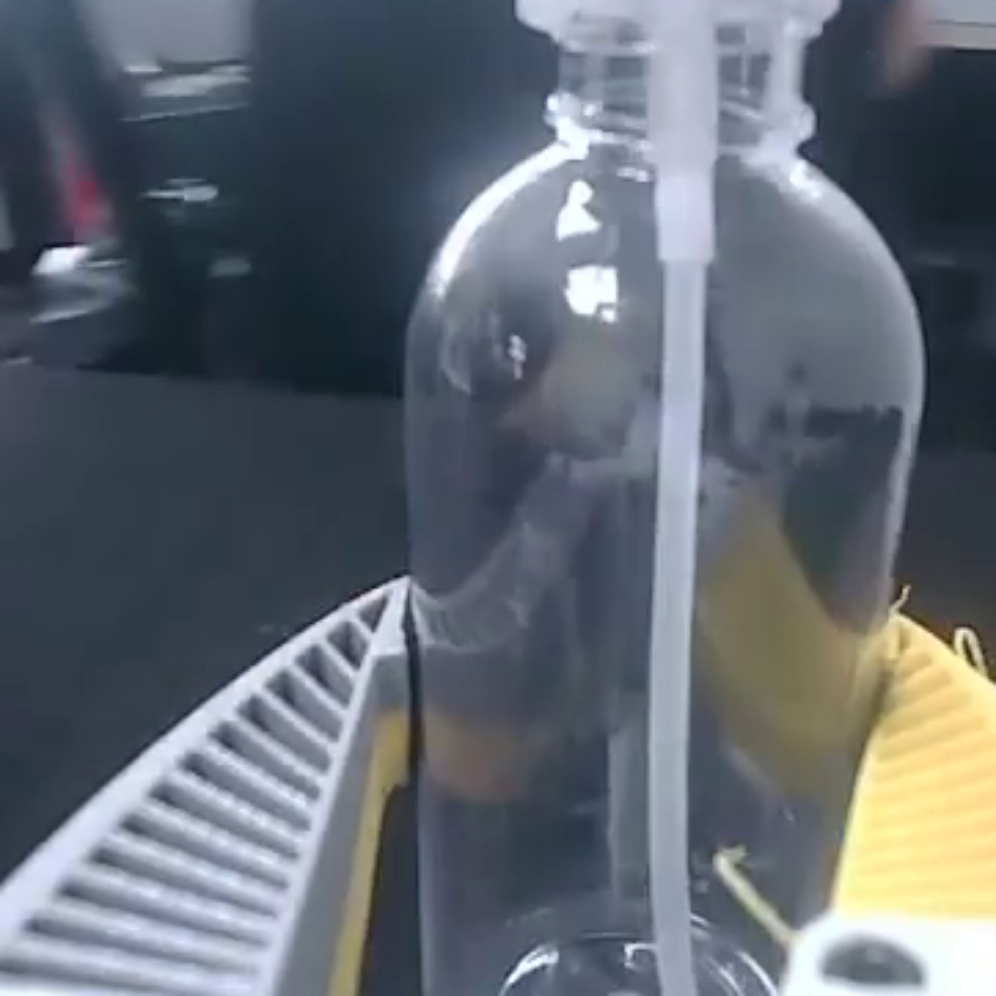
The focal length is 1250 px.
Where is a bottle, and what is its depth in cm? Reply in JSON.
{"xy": [592, 320], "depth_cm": 9.3}
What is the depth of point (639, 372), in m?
0.092
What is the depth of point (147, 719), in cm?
33.5
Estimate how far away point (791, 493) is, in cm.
9.5
